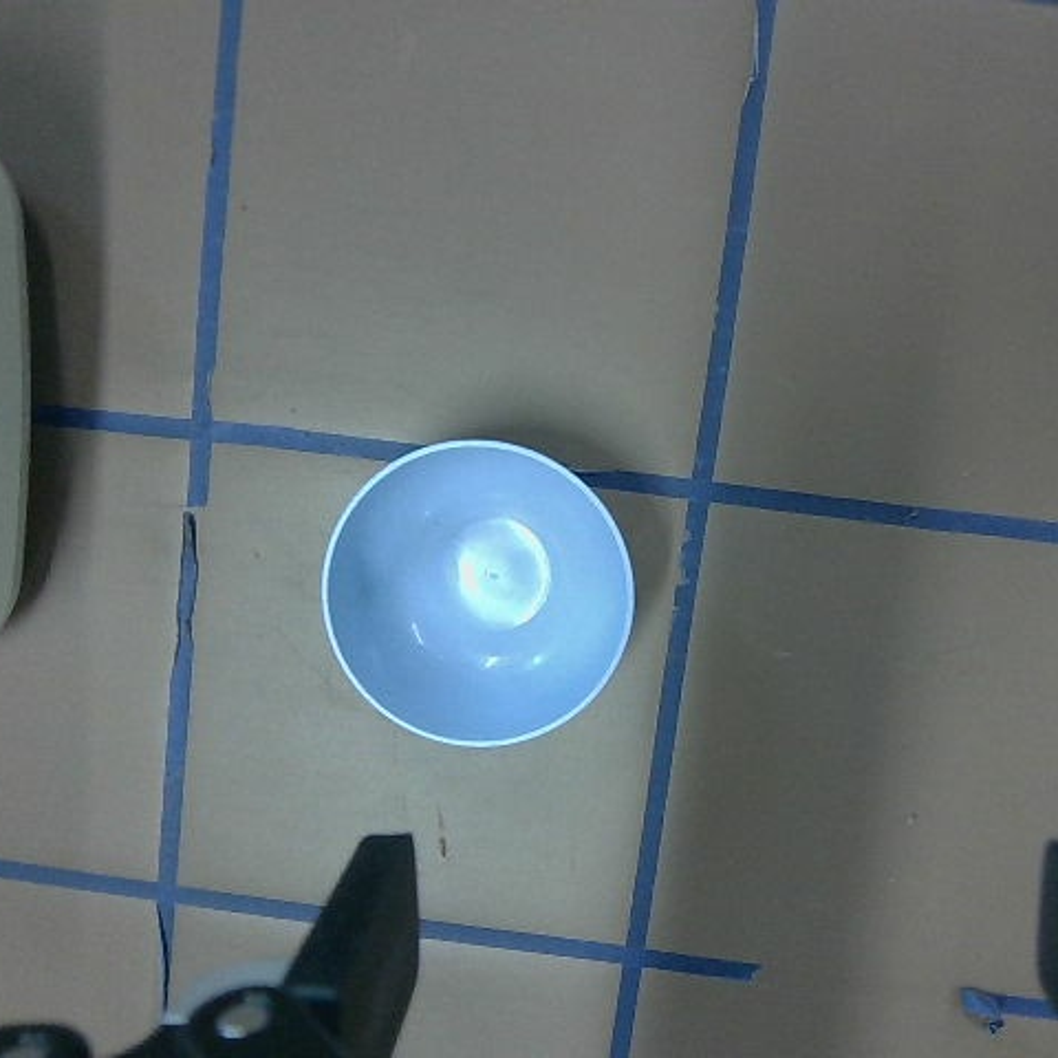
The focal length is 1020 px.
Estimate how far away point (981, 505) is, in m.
0.480
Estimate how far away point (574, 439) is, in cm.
48.5
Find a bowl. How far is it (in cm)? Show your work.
Pixel: (477, 571)
Edge pixels: (322, 594), (633, 594)
Size in the image = 633 − 322 = 311 px
True size ≈ 13.5 cm
Distance = focal length × true size ÷ size in the image = 1020 × 13.5 ÷ 311 = 44.3 cm
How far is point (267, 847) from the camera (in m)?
0.519
